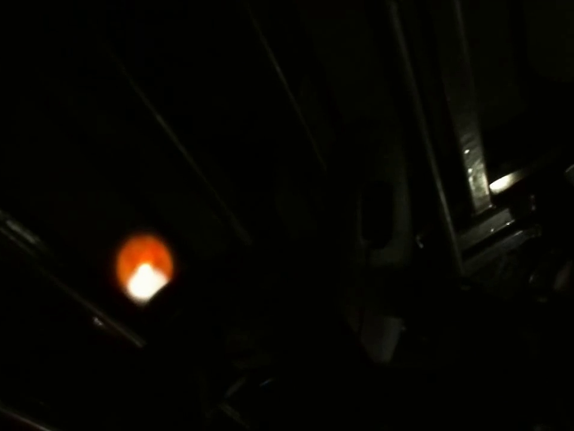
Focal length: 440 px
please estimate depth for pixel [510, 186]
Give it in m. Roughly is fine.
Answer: 0.21 m.
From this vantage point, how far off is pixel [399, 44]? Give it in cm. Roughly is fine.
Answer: Somewhere near 12 cm.
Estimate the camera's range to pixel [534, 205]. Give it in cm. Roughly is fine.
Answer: Around 22 cm.
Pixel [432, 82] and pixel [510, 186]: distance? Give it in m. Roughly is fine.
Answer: Just about 0.08 m.
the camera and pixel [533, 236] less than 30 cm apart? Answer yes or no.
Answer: Yes
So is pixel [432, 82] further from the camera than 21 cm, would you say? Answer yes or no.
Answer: No
